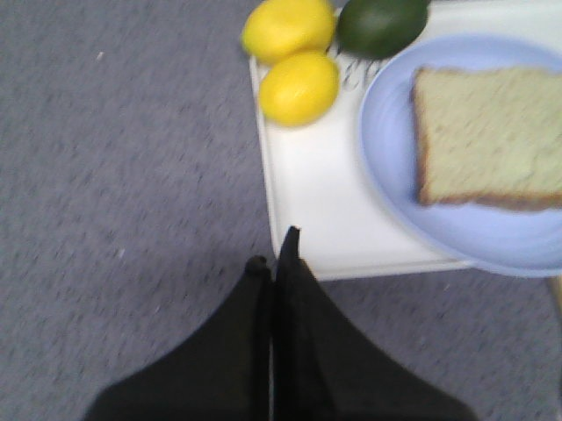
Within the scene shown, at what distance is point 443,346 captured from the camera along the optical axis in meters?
0.33

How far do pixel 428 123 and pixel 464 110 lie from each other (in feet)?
0.09

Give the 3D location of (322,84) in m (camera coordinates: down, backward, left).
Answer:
(-0.086, -0.348, -0.033)

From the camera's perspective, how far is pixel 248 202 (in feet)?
1.21

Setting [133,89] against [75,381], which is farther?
[133,89]

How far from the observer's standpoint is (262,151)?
0.37 meters

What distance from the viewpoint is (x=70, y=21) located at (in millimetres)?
440

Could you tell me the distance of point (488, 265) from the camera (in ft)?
1.01

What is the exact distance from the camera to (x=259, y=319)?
0.311 feet

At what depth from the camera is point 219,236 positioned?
35.9 centimetres

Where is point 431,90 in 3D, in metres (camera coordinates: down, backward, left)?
(-0.078, -0.337, -0.116)

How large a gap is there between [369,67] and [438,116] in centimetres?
10.6

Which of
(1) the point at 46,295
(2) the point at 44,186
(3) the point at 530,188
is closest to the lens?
(3) the point at 530,188

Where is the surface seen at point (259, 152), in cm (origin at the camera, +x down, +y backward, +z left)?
(-3.5, -38.5, 2.0)

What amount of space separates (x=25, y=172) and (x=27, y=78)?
0.325ft

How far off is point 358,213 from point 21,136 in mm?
310

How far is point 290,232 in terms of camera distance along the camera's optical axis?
141 millimetres

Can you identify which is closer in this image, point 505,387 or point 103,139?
point 505,387

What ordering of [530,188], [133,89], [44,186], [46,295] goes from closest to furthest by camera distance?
[530,188]
[46,295]
[44,186]
[133,89]

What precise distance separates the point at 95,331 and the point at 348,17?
332 mm

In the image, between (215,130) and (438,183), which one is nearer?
(438,183)

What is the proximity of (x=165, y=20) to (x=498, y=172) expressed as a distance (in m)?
0.34

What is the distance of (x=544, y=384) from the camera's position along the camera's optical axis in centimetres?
31.6
